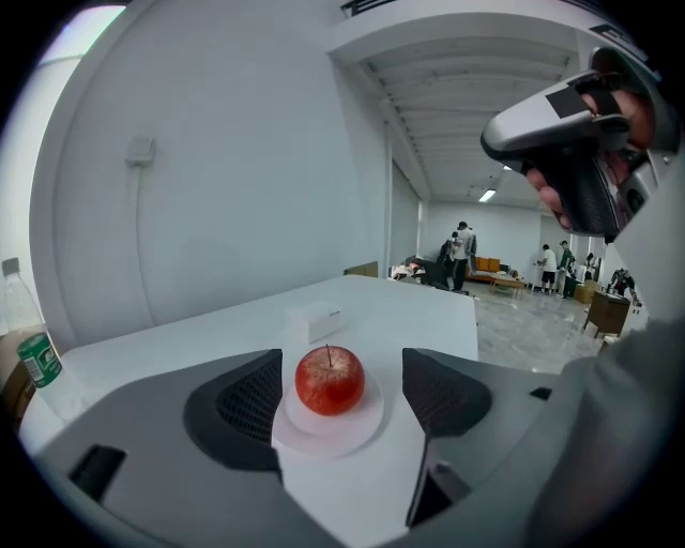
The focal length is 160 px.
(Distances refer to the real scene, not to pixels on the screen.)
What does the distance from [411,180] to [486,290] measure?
12.008ft

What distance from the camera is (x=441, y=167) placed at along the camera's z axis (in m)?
2.78

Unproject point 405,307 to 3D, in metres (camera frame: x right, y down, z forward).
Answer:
(0.180, 0.103, 0.453)

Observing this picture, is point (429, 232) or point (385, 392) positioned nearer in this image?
point (385, 392)

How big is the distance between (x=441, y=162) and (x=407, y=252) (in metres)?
2.09

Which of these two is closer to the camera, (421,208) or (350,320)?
(350,320)

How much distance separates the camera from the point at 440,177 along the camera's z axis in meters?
3.25

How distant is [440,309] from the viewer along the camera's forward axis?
1.411 feet

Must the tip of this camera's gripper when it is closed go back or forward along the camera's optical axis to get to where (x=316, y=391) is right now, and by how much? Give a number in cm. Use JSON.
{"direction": "forward", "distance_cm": 2.2}

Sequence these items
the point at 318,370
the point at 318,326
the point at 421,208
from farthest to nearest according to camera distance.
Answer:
1. the point at 421,208
2. the point at 318,326
3. the point at 318,370

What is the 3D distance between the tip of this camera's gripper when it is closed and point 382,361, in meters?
0.17

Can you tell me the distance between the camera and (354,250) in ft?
4.12

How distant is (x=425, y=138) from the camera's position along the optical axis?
1.91m

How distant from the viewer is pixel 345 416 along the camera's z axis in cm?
14.5

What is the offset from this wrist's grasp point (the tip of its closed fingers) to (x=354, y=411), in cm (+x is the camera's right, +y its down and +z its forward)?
(0.4, 10.6, 4.1)

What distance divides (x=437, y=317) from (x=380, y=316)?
0.15 meters

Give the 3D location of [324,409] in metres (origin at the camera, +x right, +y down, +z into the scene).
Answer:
(-0.019, 0.133, 0.129)

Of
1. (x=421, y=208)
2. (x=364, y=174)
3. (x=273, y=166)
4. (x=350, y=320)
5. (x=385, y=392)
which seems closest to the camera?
(x=385, y=392)

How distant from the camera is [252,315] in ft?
1.29

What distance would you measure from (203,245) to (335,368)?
555 mm

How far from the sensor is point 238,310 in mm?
415

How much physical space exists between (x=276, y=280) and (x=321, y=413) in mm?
637

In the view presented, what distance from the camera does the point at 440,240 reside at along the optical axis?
483.8 cm

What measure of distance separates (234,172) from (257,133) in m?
0.20

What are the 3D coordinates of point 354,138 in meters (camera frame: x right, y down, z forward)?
(0.081, -1.033, 1.026)

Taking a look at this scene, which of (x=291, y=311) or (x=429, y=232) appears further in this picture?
(x=429, y=232)

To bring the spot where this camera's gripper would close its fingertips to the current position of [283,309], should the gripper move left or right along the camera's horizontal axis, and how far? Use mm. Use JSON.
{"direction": "left", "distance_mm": 183}
